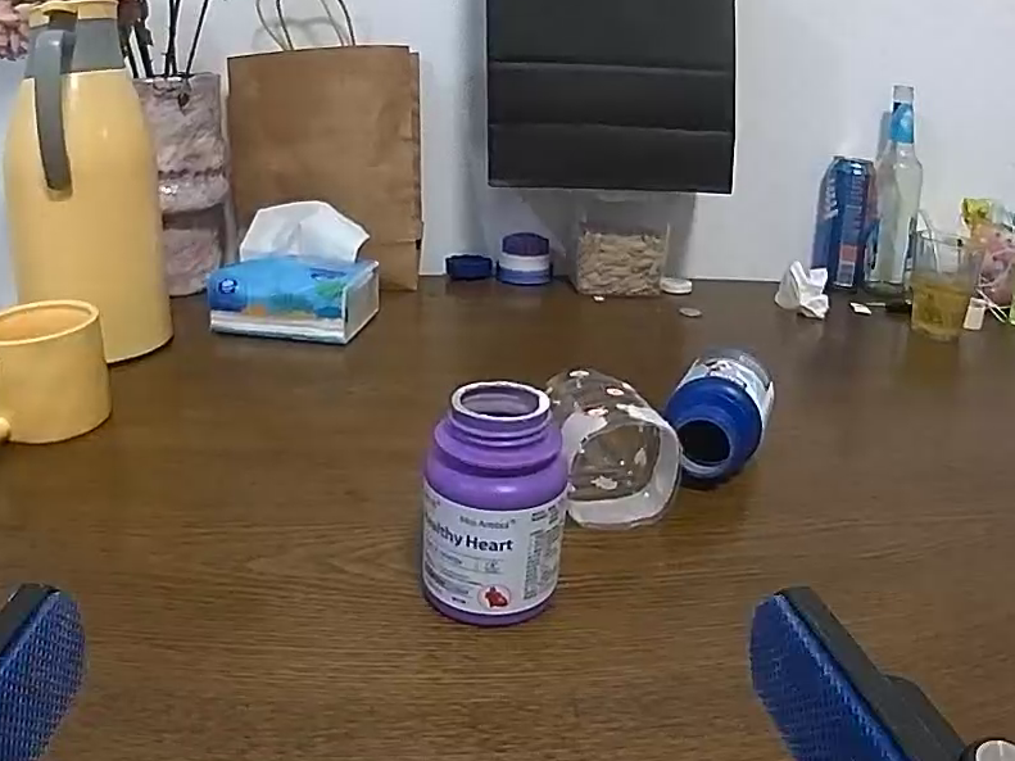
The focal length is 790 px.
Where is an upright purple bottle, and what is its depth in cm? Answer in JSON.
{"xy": [494, 502], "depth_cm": 31.6}
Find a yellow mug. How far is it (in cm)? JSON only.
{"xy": [32, 374], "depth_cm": 48.1}
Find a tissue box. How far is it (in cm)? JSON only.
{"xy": [295, 293], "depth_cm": 67.5}
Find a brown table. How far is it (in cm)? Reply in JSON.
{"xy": [293, 739], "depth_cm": 27.5}
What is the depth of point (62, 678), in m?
0.098
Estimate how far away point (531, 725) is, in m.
0.282
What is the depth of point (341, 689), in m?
0.302
